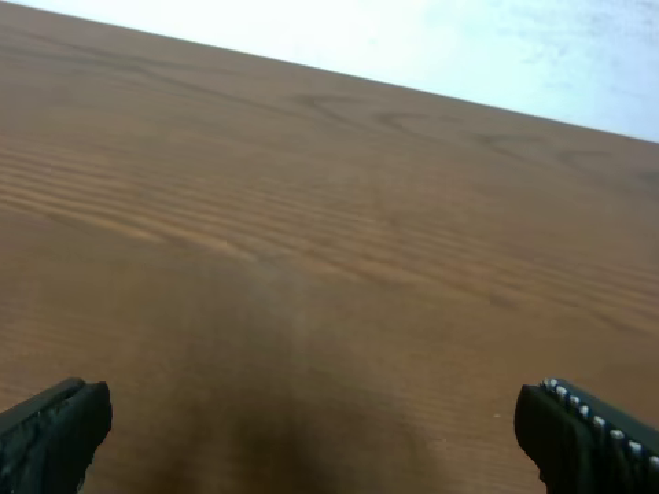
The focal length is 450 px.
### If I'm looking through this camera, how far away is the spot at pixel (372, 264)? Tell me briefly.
It's roughly 31.1 cm from the lens.

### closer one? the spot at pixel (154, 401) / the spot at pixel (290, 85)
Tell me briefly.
That's the spot at pixel (154, 401).

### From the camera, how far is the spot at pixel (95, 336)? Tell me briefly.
Its depth is about 22.8 cm.

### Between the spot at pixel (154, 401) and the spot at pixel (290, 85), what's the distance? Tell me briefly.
Close to 38.8 cm.

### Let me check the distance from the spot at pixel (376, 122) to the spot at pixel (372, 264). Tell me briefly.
It comes to 21.8 cm.

